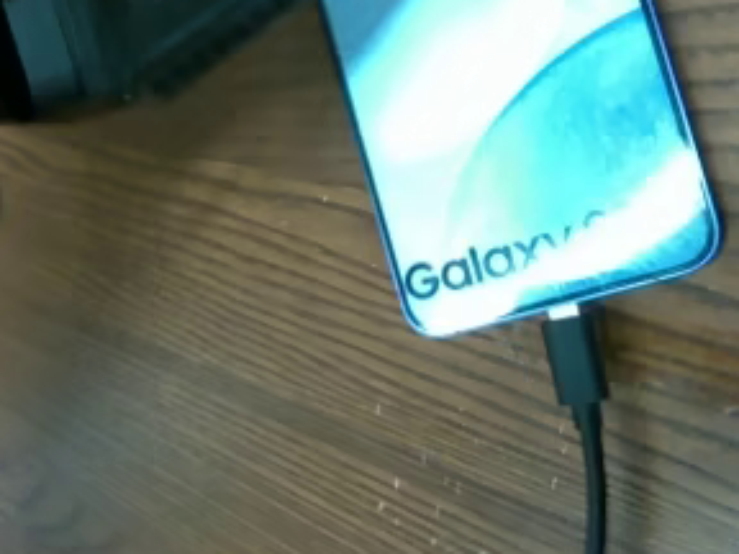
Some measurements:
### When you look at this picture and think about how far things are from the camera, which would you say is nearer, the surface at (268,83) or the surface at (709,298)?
The surface at (709,298).

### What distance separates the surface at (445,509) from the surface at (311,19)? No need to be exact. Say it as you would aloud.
One hundred forty-eight millimetres.

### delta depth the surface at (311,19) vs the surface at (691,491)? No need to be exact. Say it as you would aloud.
Fifty-five millimetres.

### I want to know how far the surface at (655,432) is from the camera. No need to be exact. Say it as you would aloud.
One hundred ninety-five millimetres.

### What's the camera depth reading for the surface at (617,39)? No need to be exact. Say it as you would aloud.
One hundred seventy-eight millimetres.

